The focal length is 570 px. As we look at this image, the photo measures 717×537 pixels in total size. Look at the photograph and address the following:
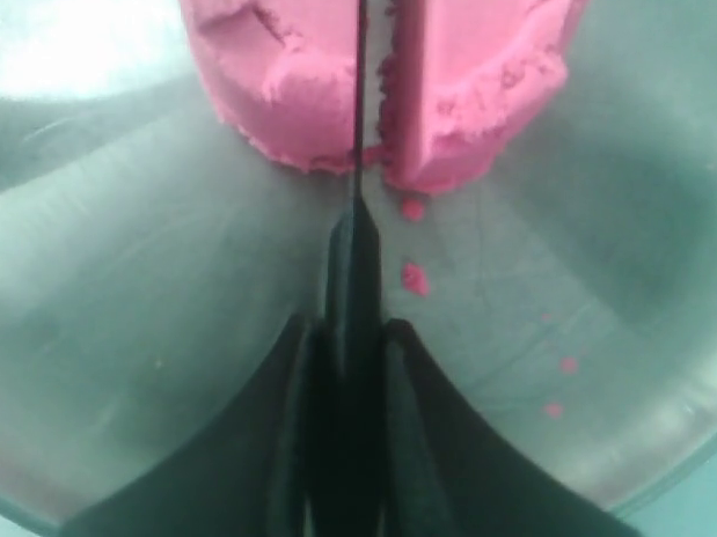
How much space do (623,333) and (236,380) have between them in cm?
8.8

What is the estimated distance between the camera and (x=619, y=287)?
0.435 ft

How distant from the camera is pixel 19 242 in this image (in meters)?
0.125

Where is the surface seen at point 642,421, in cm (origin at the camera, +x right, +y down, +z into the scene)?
(6.3, 3.4, 13.1)

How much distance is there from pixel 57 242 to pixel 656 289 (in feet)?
0.443

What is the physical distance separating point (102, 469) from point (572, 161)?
12.5 centimetres

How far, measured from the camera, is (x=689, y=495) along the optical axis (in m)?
0.134

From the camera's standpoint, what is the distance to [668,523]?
13.3cm

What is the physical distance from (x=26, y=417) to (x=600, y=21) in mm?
157

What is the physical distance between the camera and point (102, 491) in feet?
0.408

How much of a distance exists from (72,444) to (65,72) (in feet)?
0.267

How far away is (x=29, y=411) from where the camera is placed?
12.4 cm

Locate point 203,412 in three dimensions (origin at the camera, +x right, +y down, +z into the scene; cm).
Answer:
(-3.4, 3.1, 12.6)

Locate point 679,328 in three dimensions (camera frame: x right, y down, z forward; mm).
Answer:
(73, 13, 133)

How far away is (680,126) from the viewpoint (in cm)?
13.5

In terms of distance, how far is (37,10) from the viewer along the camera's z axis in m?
0.126

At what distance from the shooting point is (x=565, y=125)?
0.438 feet
